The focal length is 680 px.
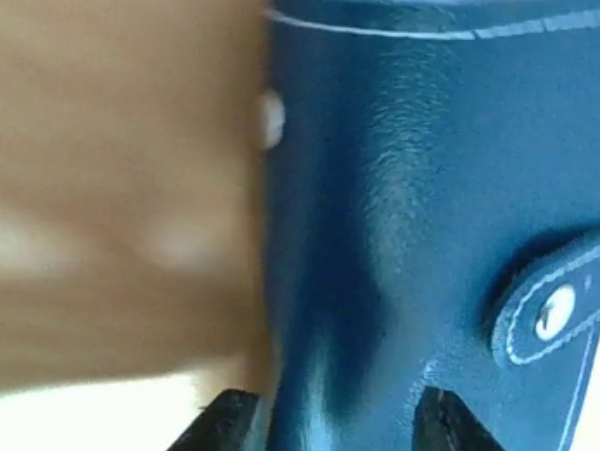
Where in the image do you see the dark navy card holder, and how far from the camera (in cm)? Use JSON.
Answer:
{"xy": [460, 194], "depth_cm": 7.2}

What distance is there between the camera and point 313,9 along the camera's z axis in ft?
0.210

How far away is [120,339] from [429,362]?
42 mm

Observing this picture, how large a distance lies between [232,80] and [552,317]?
0.177 ft

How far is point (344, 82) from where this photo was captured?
0.207 feet

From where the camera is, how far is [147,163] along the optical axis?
0.085m

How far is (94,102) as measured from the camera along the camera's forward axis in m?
0.078

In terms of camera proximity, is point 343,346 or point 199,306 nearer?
point 343,346

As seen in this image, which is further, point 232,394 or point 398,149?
point 232,394

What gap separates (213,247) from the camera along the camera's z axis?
0.317ft

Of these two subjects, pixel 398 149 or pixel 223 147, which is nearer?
pixel 398 149

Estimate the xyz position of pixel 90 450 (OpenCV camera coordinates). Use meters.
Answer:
(-0.030, 0.033, 0.102)

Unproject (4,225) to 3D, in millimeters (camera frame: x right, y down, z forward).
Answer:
(-34, 0, 79)

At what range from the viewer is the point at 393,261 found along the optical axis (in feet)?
0.233

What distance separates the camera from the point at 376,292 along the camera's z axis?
0.072 metres

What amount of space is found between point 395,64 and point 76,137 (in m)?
0.039

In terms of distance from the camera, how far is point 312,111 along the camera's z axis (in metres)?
0.066
